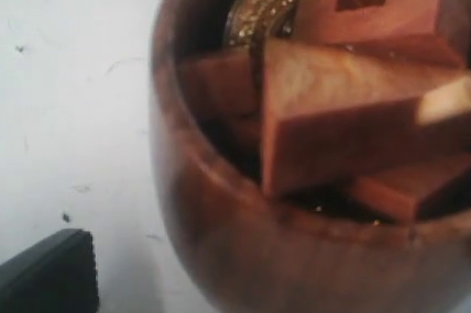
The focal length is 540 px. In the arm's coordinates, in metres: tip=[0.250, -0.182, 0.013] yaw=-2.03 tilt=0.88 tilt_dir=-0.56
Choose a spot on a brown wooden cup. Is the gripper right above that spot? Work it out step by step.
Brown wooden cup: pixel (360, 208)
Spot straight below the gripper: (311, 260)
Gap right in the image ≈ 0.000 m
Gap up in the image ≈ -0.005 m (measured parallel to the ground, though from here the point appears above the landing spot)
Image right, in the arm's axes = (cos(yaw), sin(yaw)) = (cos(-2.03), sin(-2.03)) = (-0.443, -0.896)
Image up, in the arm's axes = (-sin(yaw), cos(yaw)) = (0.896, -0.443)
Move = gap right · image right + gap up · image up = 0.000 · (-0.443, -0.896) + (-0.005) · (0.896, -0.443) = (-0.004, 0.002) m
New position = tip + move = (0.250, -0.182) + (-0.004, 0.002) = (0.246, -0.180) m
Length of the move = √((-0.004)² + 0.002²) = 0.004 m
Lined up (within 0.02 m)? 0.004 < 0.02, so yes
